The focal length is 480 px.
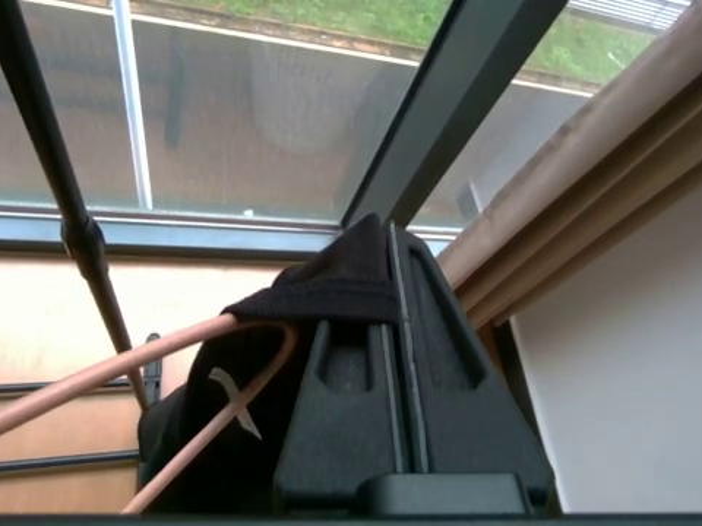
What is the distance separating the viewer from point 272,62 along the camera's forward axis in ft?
2.923

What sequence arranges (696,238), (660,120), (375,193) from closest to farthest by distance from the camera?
(660,120) < (696,238) < (375,193)

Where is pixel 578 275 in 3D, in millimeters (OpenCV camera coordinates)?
(563, 32, 1168)

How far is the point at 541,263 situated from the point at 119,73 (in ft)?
3.023

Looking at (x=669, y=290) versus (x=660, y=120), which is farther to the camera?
(x=669, y=290)

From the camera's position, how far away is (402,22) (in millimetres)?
836

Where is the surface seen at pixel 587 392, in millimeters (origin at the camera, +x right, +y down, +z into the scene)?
(571, 314, 1138)

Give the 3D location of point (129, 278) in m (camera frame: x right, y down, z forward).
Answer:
(-0.586, 0.041, 1.237)

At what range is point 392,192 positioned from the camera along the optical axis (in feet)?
3.485

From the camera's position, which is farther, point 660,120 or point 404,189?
point 404,189

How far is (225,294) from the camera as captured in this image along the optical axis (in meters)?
1.296

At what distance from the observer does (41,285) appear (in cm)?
116.4

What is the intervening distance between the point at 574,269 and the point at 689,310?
24.0cm

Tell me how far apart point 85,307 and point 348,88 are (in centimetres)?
83.5

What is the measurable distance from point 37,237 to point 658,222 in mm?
1430

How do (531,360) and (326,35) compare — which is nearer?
(326,35)

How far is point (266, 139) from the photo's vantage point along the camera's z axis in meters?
1.084

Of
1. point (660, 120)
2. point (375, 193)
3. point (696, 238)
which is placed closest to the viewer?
point (660, 120)

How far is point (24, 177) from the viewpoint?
3.658 ft

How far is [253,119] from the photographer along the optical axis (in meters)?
1.019

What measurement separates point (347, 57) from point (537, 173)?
1.359 feet

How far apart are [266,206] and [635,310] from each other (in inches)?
36.82

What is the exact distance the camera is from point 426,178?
958 mm
